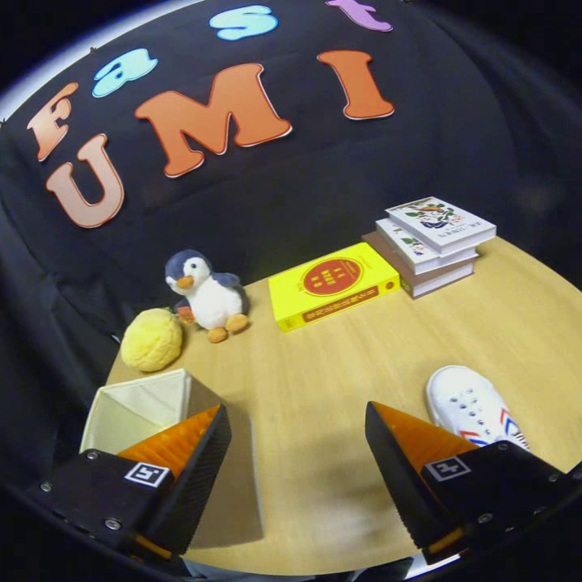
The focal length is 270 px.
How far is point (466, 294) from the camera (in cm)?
42.8
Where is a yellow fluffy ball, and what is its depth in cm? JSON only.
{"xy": [150, 346], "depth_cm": 50.0}
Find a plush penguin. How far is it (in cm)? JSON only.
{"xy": [211, 289], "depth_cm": 53.8}
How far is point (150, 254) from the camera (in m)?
0.739
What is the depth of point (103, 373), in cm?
80.7
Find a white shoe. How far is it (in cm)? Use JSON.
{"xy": [470, 413], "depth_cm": 22.2}
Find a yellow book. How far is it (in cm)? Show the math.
Pixel: (315, 289)
Opposite edges: (273, 306), (387, 262)
Apparent size = √((387 - 273)² + (306 - 262)²) = 122 px
Actual size ≈ 25.9 cm
Distance from the camera = focal length · actual size / apparent size = 270 · 25.9 / 122 = 57.3 cm
